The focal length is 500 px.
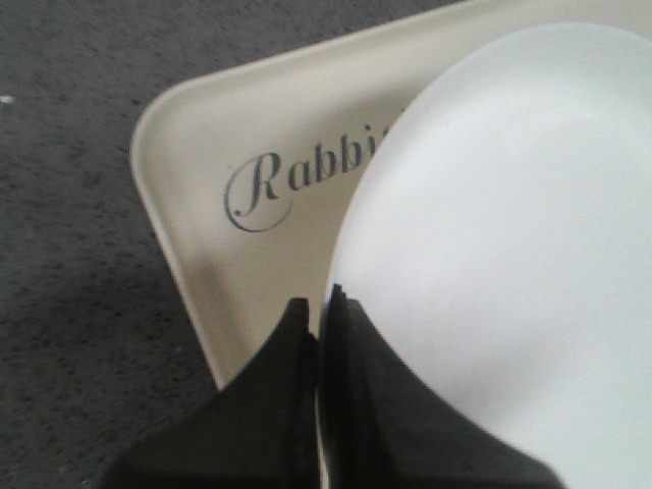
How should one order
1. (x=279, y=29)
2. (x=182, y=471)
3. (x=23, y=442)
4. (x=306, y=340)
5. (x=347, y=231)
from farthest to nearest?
1. (x=279, y=29)
2. (x=23, y=442)
3. (x=347, y=231)
4. (x=306, y=340)
5. (x=182, y=471)

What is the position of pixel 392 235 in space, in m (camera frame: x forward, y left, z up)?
(0.156, -0.021, -0.004)

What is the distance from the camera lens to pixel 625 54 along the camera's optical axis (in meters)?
0.165

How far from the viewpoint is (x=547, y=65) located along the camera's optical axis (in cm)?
16.1

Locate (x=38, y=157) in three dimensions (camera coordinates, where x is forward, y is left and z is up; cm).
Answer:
(19.9, 11.4, 2.6)

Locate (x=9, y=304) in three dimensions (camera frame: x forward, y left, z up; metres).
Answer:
(0.184, 0.116, -0.030)

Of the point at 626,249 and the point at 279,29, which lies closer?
the point at 626,249

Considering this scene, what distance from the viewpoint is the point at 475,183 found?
0.165 metres

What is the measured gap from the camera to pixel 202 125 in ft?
0.704

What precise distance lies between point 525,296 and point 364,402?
0.119 m

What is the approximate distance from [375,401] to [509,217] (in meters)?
0.116

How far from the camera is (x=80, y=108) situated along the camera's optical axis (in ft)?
0.681

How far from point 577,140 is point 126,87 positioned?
0.589 ft

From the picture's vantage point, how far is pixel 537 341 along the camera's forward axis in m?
0.181

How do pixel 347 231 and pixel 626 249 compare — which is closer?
pixel 347 231

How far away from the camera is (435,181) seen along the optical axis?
160mm

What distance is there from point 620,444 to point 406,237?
0.397ft

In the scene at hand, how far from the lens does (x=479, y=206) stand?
167 millimetres

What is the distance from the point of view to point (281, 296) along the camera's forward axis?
20.6cm

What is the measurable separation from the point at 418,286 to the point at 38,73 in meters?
0.175

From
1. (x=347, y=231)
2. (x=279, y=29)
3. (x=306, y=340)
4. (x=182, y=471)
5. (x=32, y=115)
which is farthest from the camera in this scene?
(x=279, y=29)

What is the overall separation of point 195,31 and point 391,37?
93mm

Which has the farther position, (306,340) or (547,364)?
(547,364)
